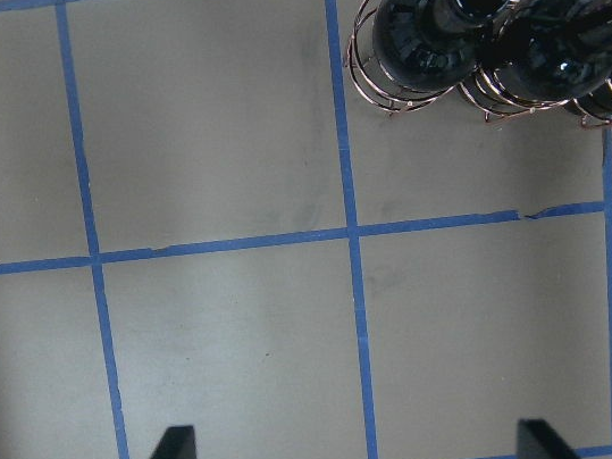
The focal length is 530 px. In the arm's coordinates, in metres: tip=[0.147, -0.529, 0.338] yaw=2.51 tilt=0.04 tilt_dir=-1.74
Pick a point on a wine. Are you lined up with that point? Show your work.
Wine: pixel (430, 21)
Spot straight below the gripper: (334, 283)
Error right in the image ≈ 0.052 m
Error up in the image ≈ 0.169 m
Image right, in the arm's axes = (cos(yaw), sin(yaw)) = (cos(2.51), sin(2.51)) = (-0.807, 0.590)
Image up, in the arm's axes = (-sin(yaw), cos(yaw)) = (-0.590, -0.807)
Move = error right * image right + error up * image up = 0.052 * (-0.807, 0.590) + 0.169 * (-0.590, -0.807) = (-0.142, -0.106) m
Goal = tip + move = (0.147, -0.529) + (-0.142, -0.106) = (0.005, -0.635) m
Distance to move = sqrt((-0.142)^2 + (-0.106)^2) = 0.177 m
Lined up (within 0.02 m)? 0.177 >= 0.02, so no
